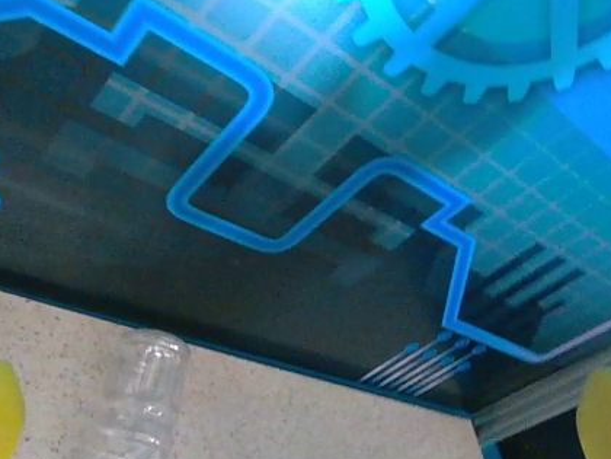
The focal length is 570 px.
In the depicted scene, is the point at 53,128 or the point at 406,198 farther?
the point at 406,198

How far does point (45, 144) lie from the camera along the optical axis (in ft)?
1.28

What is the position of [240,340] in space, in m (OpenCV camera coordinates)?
(-0.072, 0.121, 0.633)

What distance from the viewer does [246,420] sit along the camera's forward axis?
23.07 inches

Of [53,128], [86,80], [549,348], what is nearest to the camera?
[86,80]

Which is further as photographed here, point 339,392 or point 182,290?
point 339,392

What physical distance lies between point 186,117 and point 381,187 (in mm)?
178

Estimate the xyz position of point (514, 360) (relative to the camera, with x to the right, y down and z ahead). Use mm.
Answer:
(281, 175, 784)

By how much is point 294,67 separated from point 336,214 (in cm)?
16.0

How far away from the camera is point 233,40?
35.3 cm

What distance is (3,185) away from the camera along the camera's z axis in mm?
412

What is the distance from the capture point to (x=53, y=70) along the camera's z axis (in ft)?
1.14

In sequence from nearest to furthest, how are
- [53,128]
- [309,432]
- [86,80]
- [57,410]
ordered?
1. [86,80]
2. [53,128]
3. [57,410]
4. [309,432]

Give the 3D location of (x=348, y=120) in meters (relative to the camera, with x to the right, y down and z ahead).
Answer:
(0.032, -0.082, 0.420)

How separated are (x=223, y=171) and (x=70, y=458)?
25.1 cm

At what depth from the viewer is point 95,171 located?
41.7 cm

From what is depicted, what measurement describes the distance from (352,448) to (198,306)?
256 mm

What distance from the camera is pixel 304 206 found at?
0.48 metres

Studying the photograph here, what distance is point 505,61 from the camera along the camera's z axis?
40.2 cm

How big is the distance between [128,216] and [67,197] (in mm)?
50

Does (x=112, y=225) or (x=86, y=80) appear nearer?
(x=86, y=80)

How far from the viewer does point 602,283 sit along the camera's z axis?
664 mm

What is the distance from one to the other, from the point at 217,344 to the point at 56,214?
25.3cm
